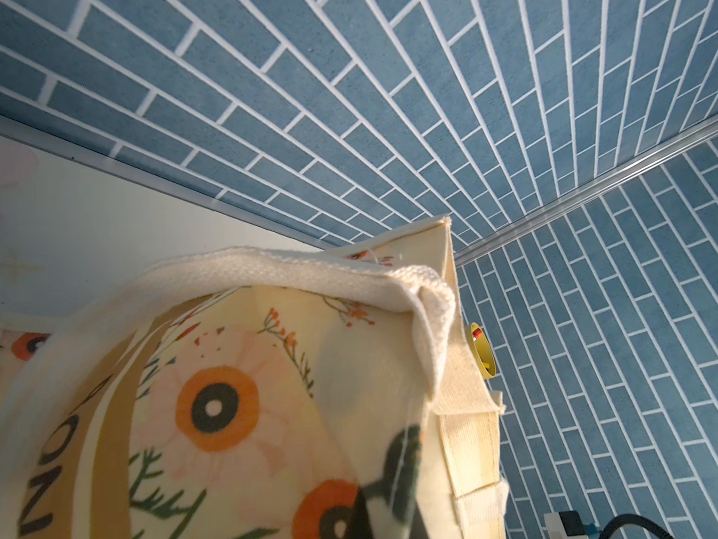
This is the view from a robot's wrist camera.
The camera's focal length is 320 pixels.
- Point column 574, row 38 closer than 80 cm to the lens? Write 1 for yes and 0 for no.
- 1
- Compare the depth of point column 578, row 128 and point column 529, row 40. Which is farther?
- Point column 578, row 128.
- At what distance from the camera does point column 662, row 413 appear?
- Approx. 58.8 cm.
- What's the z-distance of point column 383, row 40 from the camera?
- Approx. 33.2 cm.
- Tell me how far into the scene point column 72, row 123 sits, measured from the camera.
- Approx. 34.3 cm.
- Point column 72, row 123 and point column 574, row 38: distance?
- Approx. 56.0 cm.
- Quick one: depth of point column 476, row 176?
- Approx. 58.5 cm.
